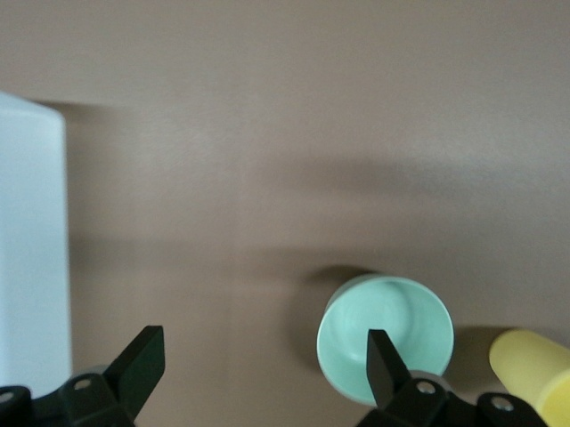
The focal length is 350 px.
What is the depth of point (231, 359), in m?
0.347
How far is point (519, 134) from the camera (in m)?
0.318
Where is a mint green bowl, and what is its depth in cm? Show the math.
Pixel: (398, 306)
Opposite edges: (319, 362), (444, 305)
Apparent span = √((444 − 319)² + (362 − 305)²) = 137 px
Real span ≈ 12.3 cm
Distance from the camera = focal length × real span / apparent span = 350 × 12.3 / 137 = 31.4 cm
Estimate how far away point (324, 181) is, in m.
0.321
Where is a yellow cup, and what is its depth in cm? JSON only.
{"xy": [531, 365], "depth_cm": 29.6}
